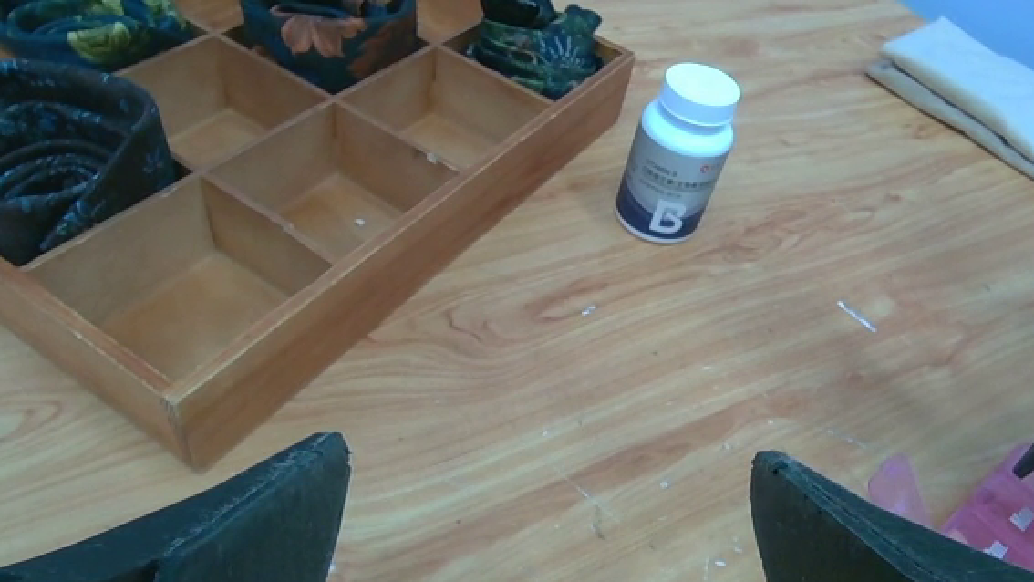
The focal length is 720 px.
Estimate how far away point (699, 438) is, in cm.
32.8
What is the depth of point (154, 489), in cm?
27.0
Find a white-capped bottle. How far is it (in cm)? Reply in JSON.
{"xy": [682, 141], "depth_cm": 35.9}
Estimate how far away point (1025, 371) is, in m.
0.40
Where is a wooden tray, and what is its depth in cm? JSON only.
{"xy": [318, 205], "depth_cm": 37.5}
